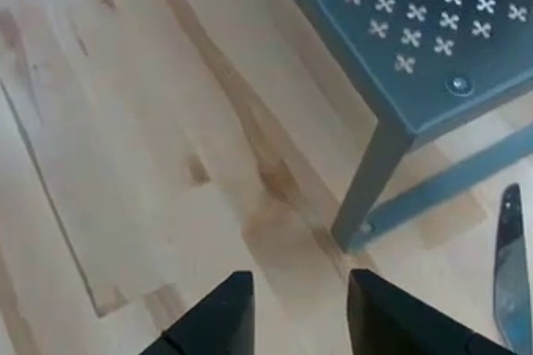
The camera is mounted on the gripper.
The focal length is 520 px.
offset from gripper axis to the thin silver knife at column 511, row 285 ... right: 125 mm and down: 81 mm
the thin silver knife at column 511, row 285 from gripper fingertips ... 213 mm
